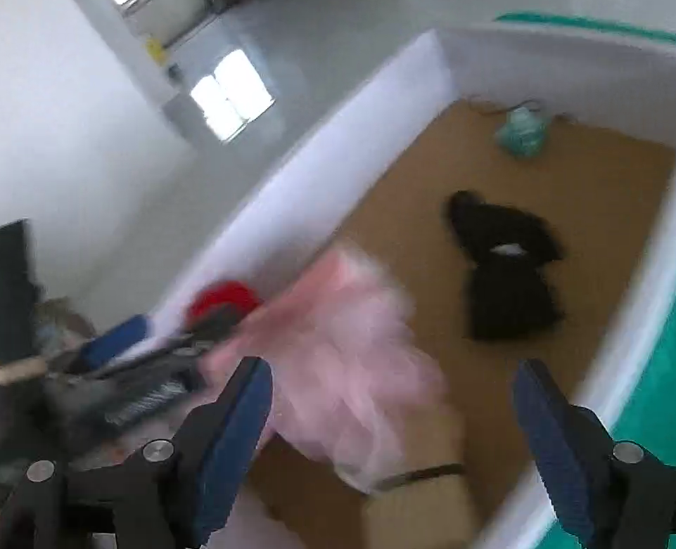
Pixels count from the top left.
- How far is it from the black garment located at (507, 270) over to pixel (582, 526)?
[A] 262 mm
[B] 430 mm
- [A] 262 mm
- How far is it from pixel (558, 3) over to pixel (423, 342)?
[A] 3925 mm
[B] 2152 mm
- [B] 2152 mm
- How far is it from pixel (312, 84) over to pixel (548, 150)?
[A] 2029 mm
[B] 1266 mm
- [A] 2029 mm
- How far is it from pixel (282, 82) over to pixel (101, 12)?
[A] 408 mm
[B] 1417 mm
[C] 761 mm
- [B] 1417 mm
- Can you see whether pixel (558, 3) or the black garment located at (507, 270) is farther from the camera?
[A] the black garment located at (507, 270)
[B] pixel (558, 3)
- [B] pixel (558, 3)
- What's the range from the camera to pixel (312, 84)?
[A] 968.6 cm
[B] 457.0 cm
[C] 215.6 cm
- [C] 215.6 cm
